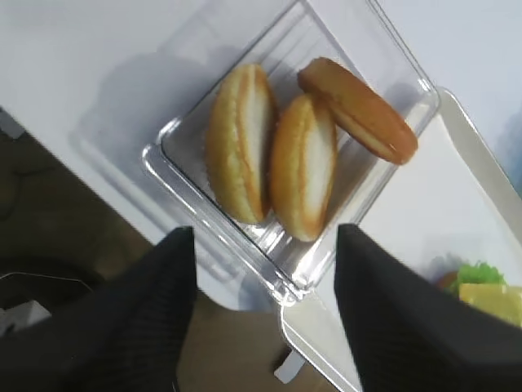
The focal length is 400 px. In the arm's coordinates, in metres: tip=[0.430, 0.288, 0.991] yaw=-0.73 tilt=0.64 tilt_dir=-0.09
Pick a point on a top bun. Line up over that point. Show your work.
Top bun: pixel (358, 108)
Where the gripper would land: (134, 220)
Gap right in the image ≈ 0.105 m
Gap up in the image ≈ 0.067 m
Image right, in the arm's axes = (cos(yaw), sin(yaw)) = (cos(-0.73), sin(-0.73)) = (0.745, -0.667)
Image up, in the arm's axes = (-sin(yaw), cos(yaw)) = (0.667, 0.745)
Move = gap right × image right + gap up × image up = 0.105 × (0.745, -0.667) + 0.067 × (0.667, 0.745) = (0.123, -0.020) m
Goal = tip + move = (0.430, 0.288) + (0.123, -0.020) = (0.553, 0.268) m
Distance to move = √(0.123² + (-0.020)²) = 0.125 m
Lined up to begin with (within 0.02 m)? 0.125 ≥ 0.02, so no
